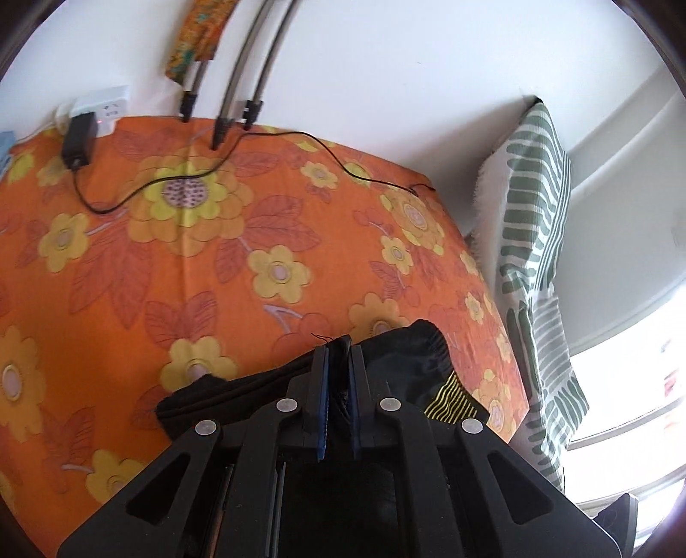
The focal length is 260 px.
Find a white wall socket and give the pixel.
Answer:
[107,107]

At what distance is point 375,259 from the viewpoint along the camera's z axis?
0.369m

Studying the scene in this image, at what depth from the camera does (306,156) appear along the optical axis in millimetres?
408

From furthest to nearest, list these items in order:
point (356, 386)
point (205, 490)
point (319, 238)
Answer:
point (319, 238)
point (356, 386)
point (205, 490)

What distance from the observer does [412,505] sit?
0.134ft

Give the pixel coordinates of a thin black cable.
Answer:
(274,134)

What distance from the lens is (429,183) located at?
647mm

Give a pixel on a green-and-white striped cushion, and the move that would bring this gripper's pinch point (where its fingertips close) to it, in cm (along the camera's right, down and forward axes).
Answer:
(536, 215), offset (48.8, -20.6, 36.5)

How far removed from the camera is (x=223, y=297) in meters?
0.234

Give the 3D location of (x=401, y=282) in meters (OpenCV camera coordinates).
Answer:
(0.093, -0.003, 0.378)

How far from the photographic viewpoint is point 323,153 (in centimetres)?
44.0

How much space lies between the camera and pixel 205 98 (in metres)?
0.298

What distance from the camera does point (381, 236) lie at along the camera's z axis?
0.402 meters

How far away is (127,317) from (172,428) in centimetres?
10.3

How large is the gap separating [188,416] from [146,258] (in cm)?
15.3

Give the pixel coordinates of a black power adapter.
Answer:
(79,142)

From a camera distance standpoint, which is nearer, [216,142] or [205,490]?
[205,490]

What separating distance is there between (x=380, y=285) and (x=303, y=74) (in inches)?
14.04

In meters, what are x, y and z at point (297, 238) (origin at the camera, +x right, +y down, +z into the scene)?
(-0.049, -0.056, 0.313)

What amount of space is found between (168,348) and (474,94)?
69.2cm

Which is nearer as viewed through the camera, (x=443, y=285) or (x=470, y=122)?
(x=443, y=285)
